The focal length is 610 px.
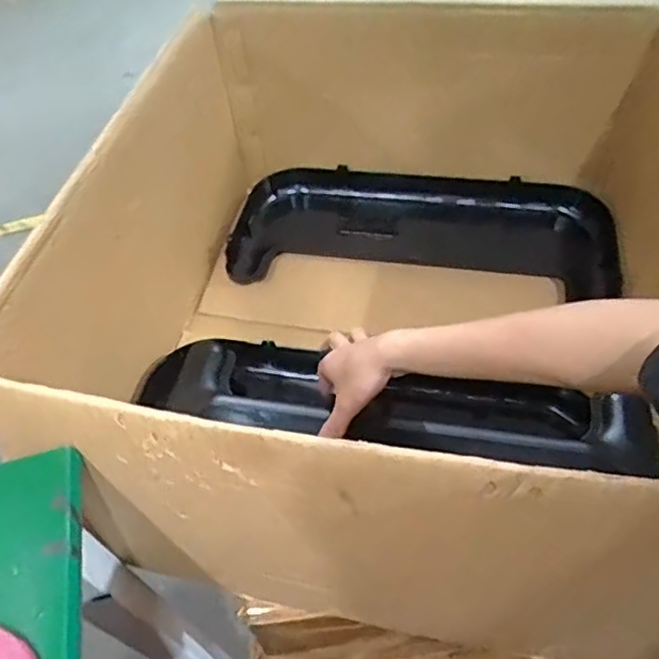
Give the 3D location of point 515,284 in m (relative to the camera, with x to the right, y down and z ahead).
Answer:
(0.236, -0.058, 0.771)

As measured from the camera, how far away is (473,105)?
810mm

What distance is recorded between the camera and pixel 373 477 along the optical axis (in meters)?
0.355

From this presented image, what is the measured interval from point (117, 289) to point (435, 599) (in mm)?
419

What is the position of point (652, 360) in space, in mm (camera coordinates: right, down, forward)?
(186, 18, 351)

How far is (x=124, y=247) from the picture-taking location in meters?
0.610

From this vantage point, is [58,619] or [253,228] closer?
[58,619]

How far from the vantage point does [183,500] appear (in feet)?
1.393

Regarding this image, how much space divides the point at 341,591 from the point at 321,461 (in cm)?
17.4

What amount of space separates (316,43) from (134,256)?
0.371 meters

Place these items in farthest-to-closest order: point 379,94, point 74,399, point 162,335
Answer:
point 379,94 > point 162,335 > point 74,399

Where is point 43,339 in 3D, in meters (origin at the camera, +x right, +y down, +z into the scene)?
(-0.237, 0.008, 0.503)

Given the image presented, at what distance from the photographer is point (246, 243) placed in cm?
85.6

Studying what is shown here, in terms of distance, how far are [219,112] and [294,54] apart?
128mm

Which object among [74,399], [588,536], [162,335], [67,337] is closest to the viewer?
[588,536]

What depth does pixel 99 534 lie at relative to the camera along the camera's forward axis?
51.5 centimetres

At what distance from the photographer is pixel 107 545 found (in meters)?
0.526

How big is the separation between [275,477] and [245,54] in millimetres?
606

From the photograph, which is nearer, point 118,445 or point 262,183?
point 118,445

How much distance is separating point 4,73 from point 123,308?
5.855ft

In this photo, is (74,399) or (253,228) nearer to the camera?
(74,399)

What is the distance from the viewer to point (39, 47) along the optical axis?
6.780 feet

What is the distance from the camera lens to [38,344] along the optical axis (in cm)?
49.5
